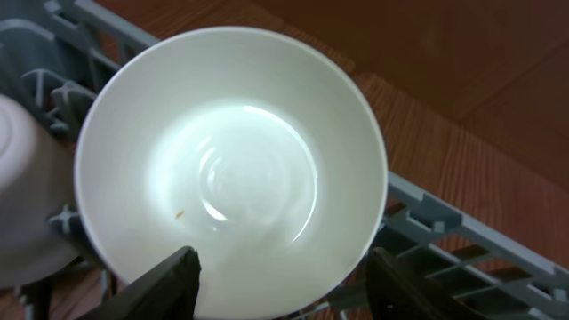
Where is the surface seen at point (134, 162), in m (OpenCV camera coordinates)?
(-0.063, 0.001, 0.123)

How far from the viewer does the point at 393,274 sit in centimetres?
7.5

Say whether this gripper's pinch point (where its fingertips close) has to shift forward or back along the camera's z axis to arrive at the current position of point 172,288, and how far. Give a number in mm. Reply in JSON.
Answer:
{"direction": "back", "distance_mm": 19}

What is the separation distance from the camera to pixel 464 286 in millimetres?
235

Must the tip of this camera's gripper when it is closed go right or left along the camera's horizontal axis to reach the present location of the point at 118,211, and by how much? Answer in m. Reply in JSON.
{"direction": "left", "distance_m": 0.063}

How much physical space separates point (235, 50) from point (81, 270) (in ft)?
0.592

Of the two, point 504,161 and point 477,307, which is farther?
point 504,161

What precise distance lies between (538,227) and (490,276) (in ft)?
0.813

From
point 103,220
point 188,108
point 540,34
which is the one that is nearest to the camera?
point 103,220

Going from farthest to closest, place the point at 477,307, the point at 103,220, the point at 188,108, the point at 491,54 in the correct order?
the point at 491,54 > the point at 477,307 > the point at 188,108 > the point at 103,220

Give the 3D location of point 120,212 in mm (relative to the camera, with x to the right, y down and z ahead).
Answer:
(-63, 21, 112)

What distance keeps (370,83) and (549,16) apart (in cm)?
20.5

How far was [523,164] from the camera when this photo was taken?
0.442 m

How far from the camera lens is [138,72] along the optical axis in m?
0.116

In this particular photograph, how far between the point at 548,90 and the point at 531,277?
29.7cm

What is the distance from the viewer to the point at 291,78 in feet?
0.441

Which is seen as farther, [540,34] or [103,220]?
[540,34]

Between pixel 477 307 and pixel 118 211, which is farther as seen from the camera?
pixel 477 307

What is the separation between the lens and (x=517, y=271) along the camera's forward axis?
200 millimetres

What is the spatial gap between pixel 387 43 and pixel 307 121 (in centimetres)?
33.6

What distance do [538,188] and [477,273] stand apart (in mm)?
320

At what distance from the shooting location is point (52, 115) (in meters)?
0.226

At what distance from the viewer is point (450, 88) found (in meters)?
0.415

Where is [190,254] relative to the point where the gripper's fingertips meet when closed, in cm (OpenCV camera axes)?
(-2.9, -0.4, -0.3)

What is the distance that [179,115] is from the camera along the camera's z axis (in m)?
0.135

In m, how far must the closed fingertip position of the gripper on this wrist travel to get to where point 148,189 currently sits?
0.069

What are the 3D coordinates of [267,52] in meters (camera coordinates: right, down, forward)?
(-0.007, -0.048, 0.129)
